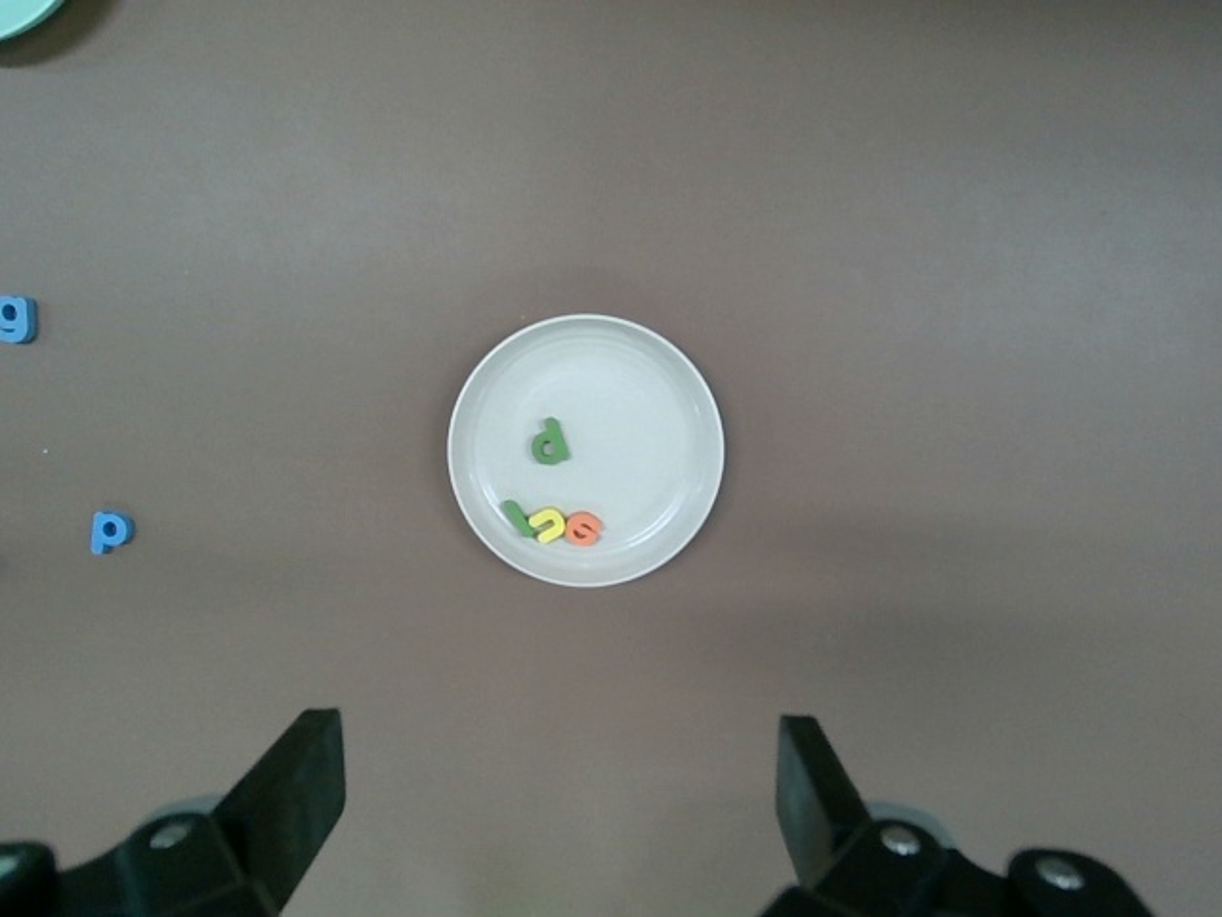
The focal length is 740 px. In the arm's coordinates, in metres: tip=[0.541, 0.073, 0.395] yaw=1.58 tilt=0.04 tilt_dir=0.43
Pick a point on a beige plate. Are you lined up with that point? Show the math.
Beige plate: pixel (631, 390)
Going straight down, the gripper lands at: (588, 463)
Offset right in the picture ~ 0.032 m
Offset up in the picture ~ 0.055 m
Picture right, in the arm's axes = (cos(yaw), sin(yaw)) = (cos(1.58), sin(1.58)) = (-0.009, 1.000)
Picture up, in the arm's axes = (-sin(yaw), cos(yaw)) = (-1.000, -0.009)
Move = offset right * picture right + offset up * picture up = 0.032 * (-0.009, 1.000) + 0.055 * (-1.000, -0.009) = (-0.055, 0.032) m
New position = tip + move = (0.541, 0.073) + (-0.055, 0.032) = (0.486, 0.105) m
Length of the move = sqrt((-0.055)**2 + 0.032**2) = 0.064 m
Lined up (within 0.02 m)? 0.064 >= 0.02, so no
